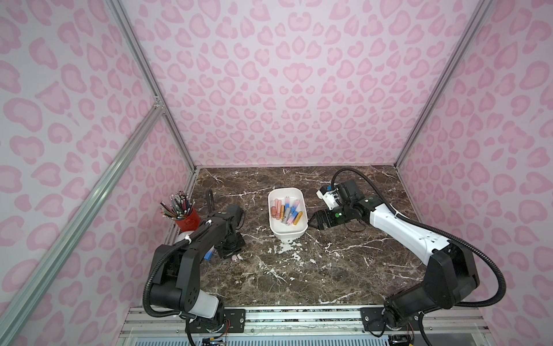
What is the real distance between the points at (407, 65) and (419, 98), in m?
0.181
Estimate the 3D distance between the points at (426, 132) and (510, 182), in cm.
45.5
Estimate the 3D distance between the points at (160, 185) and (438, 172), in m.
1.272
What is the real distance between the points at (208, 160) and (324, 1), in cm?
91.3
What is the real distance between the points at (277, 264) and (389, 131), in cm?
85.9
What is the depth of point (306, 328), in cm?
73.8
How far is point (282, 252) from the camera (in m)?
0.916
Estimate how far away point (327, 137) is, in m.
1.139
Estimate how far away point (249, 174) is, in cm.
121.3
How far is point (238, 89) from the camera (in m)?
0.943
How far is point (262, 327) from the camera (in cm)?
74.3
